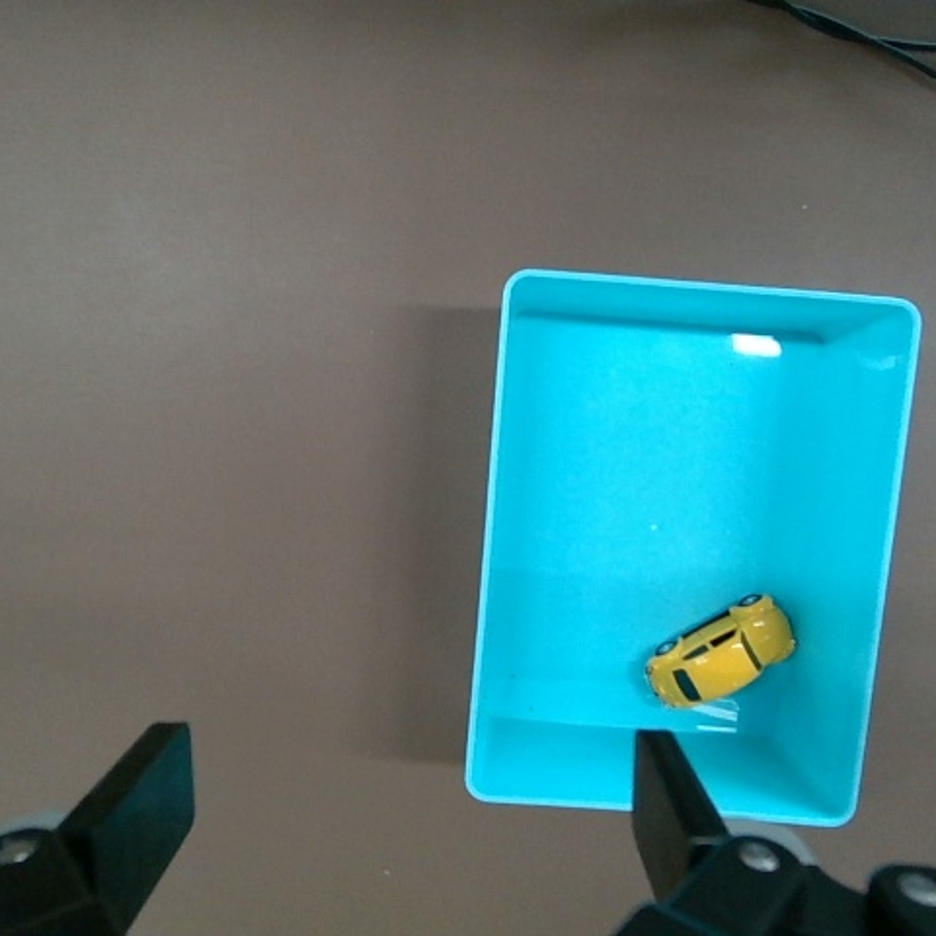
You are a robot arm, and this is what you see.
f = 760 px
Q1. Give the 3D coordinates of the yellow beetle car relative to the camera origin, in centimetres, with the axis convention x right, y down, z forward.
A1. (17.3, 12.5, 51.3)

